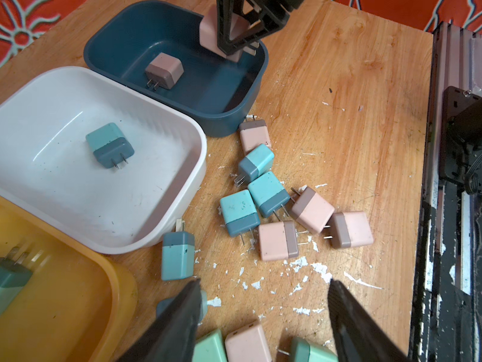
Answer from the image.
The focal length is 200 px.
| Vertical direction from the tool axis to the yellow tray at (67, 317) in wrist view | down |
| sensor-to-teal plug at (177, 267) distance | 0.212 meters |
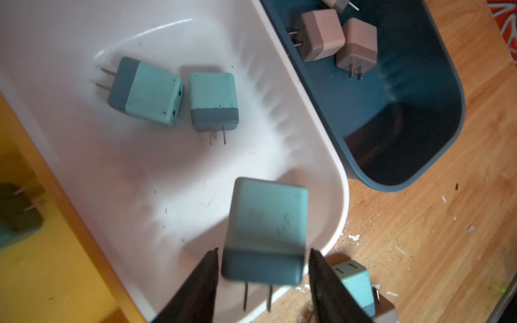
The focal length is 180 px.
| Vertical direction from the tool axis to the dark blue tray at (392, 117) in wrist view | up |
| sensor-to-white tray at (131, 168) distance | 0.162 meters |
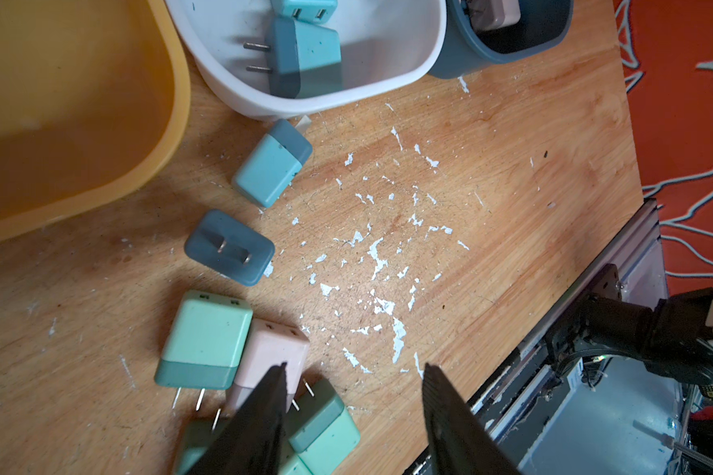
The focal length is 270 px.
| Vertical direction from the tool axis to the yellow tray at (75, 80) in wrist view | up |
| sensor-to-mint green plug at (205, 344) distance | 0.155 meters |
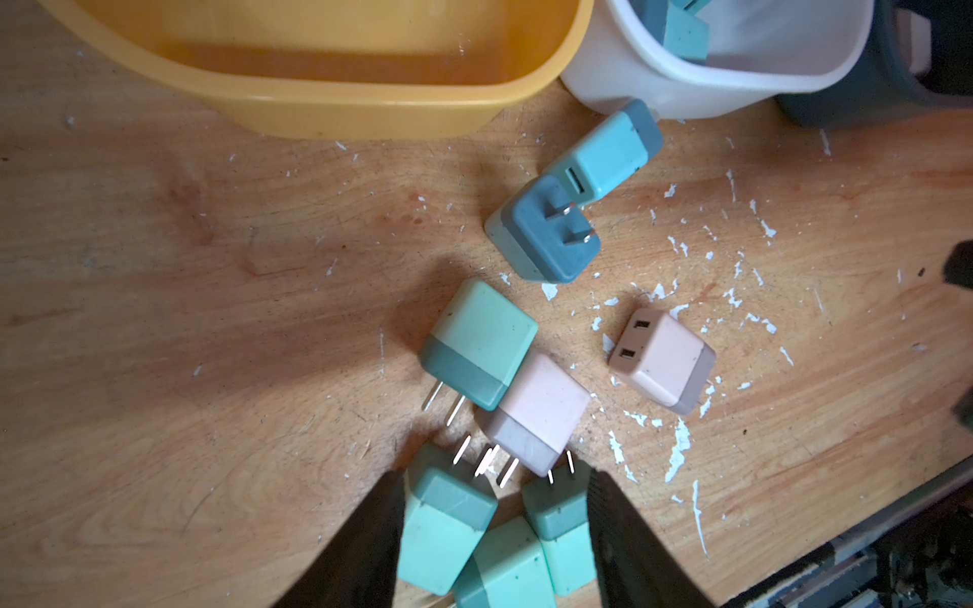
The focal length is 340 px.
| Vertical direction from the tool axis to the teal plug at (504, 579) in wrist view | down |
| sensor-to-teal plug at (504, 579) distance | 0.158 meters |
